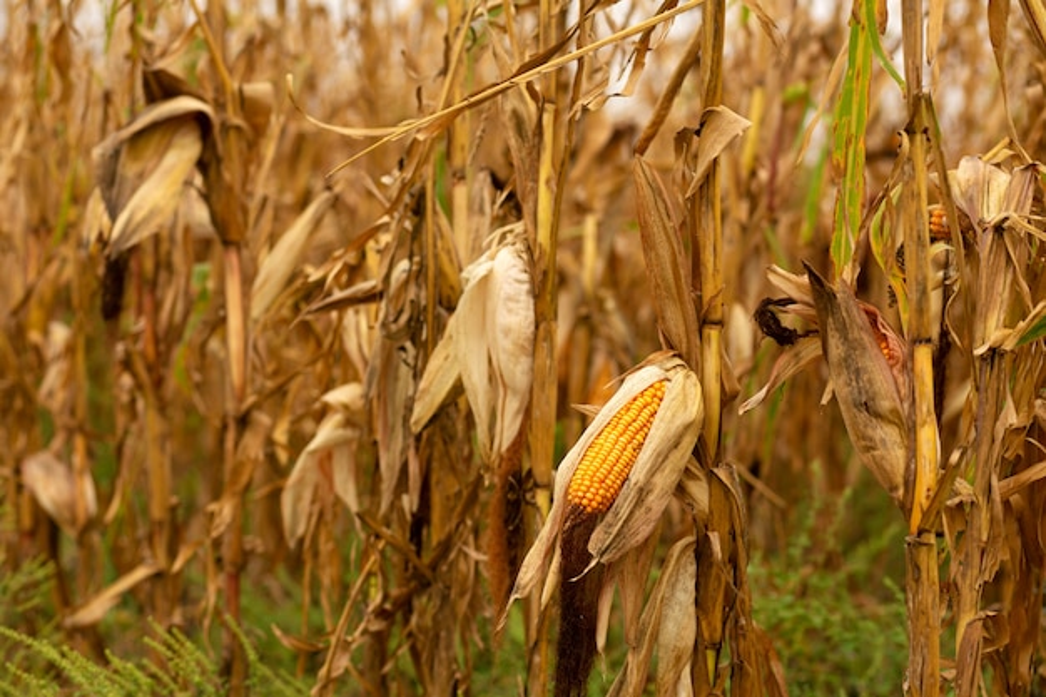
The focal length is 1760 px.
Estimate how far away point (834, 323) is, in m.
1.528
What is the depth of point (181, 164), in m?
2.160
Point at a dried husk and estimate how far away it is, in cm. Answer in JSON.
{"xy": [644, 472], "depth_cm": 151.6}
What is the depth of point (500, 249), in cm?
175.9
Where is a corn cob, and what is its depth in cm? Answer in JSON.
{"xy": [615, 452], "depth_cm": 152.2}
